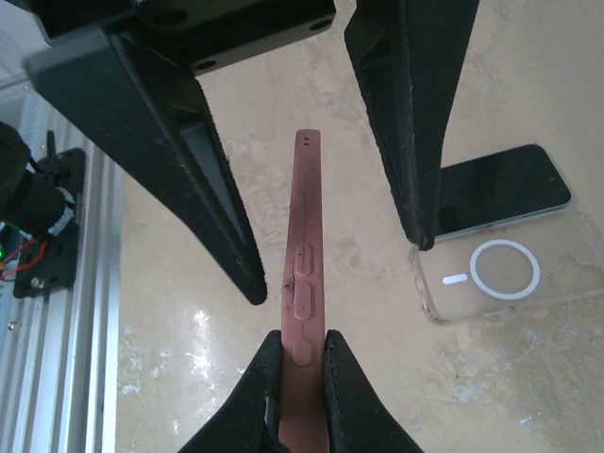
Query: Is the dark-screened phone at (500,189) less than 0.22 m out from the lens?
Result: nope
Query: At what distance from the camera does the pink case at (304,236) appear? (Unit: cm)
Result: roughly 10.6 cm
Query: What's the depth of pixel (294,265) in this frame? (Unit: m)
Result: roughly 0.098 m
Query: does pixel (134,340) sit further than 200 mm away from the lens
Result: yep
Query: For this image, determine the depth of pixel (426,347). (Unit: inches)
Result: roughly 12.1 in
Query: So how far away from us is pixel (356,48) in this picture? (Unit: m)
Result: roughly 0.114 m
